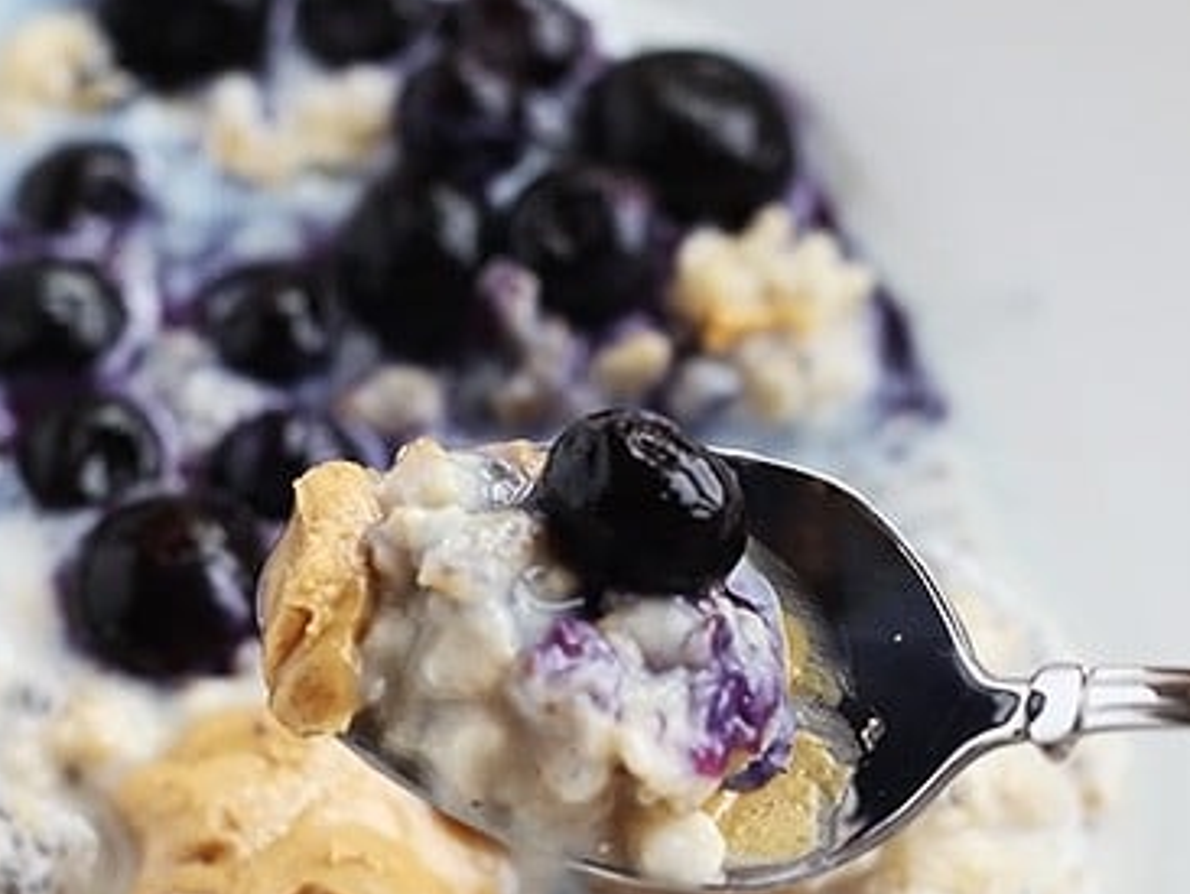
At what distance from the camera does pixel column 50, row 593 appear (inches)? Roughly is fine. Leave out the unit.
14
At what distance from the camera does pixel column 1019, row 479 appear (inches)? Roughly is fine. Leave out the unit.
14
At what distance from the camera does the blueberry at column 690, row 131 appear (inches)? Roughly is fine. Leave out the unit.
15
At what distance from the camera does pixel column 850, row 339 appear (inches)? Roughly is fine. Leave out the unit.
15
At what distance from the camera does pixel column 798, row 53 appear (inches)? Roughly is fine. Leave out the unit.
15
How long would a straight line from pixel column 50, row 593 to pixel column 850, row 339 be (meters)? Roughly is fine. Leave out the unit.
0.06
